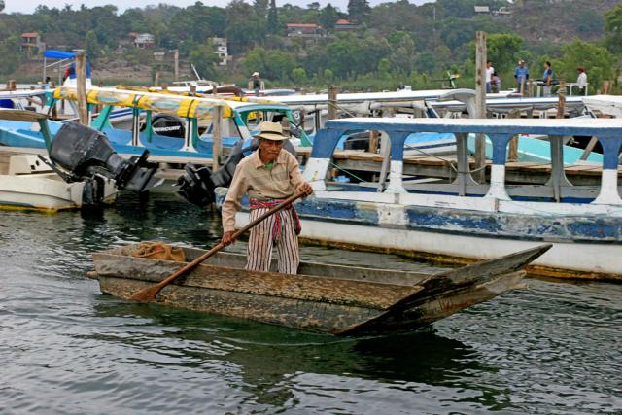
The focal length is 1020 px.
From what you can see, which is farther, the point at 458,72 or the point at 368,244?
the point at 458,72

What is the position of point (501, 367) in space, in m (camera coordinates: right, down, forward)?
(1.81, 1.53, 9.77)

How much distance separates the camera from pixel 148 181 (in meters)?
18.8

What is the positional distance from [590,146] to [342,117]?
812cm

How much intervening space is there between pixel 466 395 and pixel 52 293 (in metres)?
5.59

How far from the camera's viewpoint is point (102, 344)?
34.2ft

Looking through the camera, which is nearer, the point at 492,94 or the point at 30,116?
the point at 30,116

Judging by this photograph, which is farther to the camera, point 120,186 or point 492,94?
point 492,94

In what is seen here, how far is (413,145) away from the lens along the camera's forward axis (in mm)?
19344

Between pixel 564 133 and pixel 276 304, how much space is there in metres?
5.01

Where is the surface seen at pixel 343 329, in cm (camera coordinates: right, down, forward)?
(32, 121, 1009)

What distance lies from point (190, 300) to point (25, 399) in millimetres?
2499

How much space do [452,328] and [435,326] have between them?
0.19 m

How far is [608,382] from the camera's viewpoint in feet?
30.8

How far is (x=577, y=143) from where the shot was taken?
23375 millimetres

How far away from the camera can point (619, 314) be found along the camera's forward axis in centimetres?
1162

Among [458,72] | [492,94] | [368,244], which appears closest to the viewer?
[368,244]

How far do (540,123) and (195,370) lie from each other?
6.30m

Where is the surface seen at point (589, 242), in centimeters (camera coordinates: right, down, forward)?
(352, 44, 1293)

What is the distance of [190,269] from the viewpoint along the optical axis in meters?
11.0

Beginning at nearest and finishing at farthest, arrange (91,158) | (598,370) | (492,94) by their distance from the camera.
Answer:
(598,370) < (91,158) < (492,94)

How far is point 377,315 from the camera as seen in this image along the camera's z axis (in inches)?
386

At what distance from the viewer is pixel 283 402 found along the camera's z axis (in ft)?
29.1
